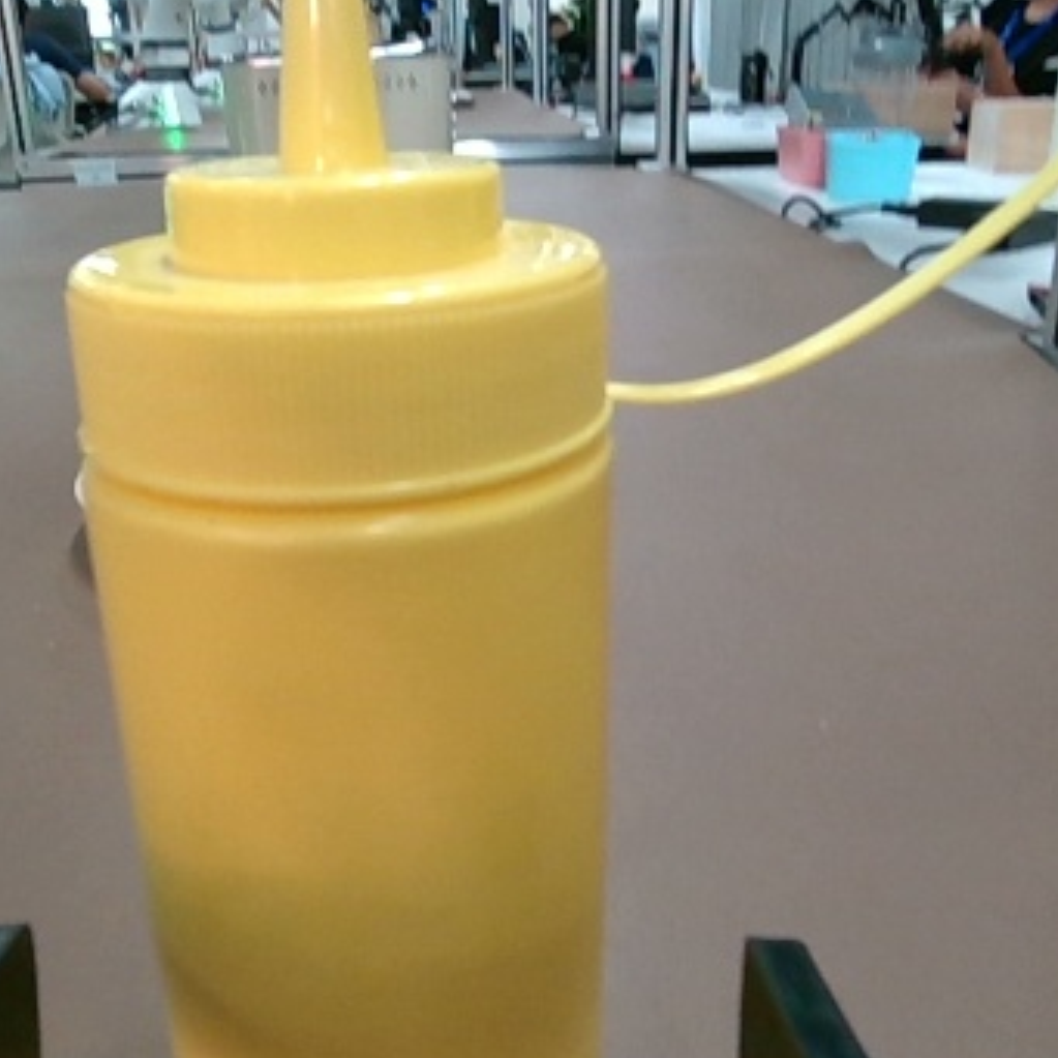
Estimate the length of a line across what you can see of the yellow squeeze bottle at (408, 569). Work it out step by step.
Real span ≈ 5.6 cm
Endpoints: (98, 591), (609, 556)
Apparent span = sqrt((609 - 98)^2 + (591 - 556)^2) = 512 px
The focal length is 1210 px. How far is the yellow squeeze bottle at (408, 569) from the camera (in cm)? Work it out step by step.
Distance from the camera = focal length * real span / apparent span = 1210 * 5.6 / 512 = 13.2 cm
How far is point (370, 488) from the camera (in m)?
0.113
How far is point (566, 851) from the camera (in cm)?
14.3
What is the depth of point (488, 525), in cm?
11.9
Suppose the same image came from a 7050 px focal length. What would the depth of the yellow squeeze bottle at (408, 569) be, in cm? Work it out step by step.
Distance from the camera = focal length * real span / apparent span = 7050 * 5.6 / 512 = 77.1 cm
